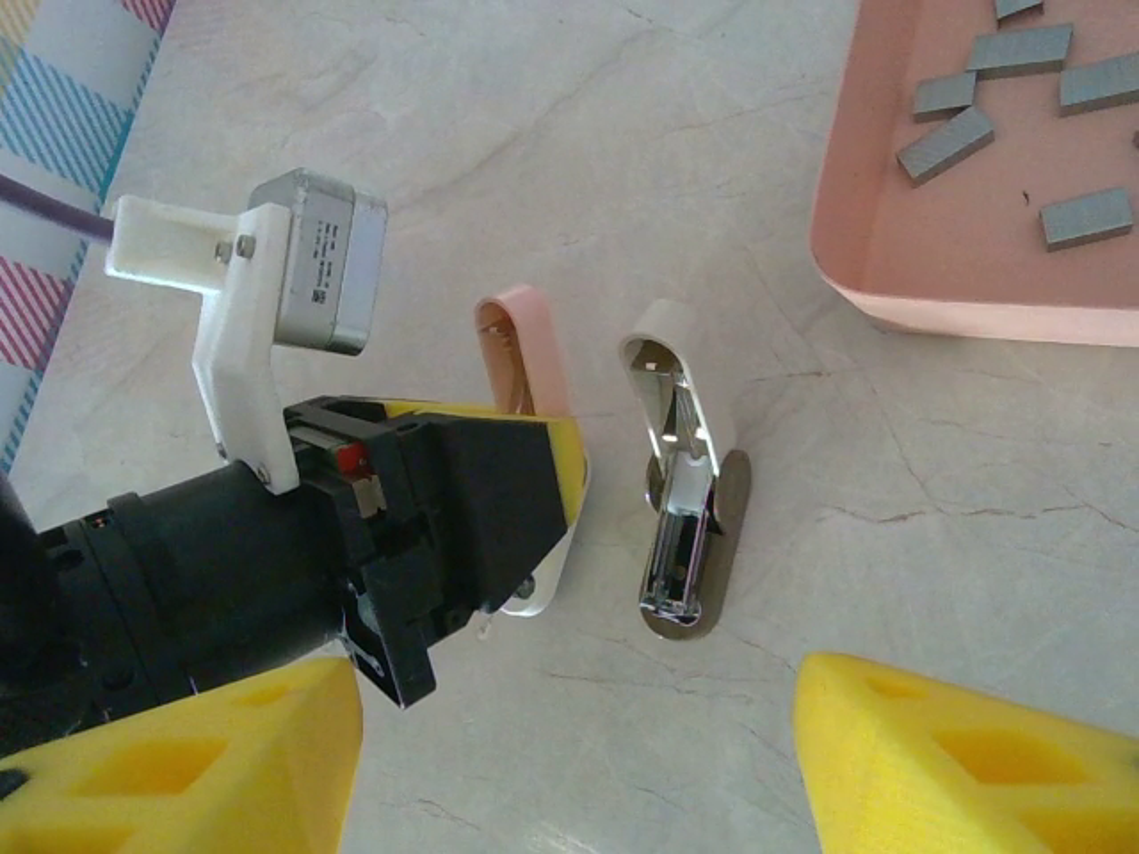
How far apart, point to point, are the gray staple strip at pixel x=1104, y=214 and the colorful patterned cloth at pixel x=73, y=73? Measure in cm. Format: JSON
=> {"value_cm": 78.1}
